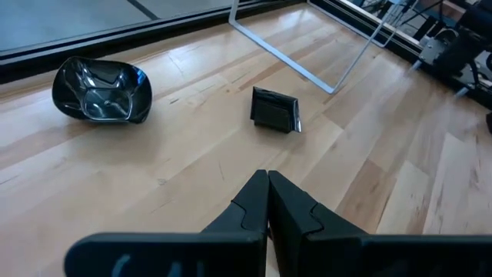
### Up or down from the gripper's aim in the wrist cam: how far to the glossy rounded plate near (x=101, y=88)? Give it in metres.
Estimate: 0.020 meters up.

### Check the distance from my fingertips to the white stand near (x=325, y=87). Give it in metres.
Around 0.326 meters, I'd say.

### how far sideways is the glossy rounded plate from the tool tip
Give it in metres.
About 0.158 meters left, I think.

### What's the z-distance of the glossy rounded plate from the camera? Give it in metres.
It's roughly 0.250 meters from the lens.

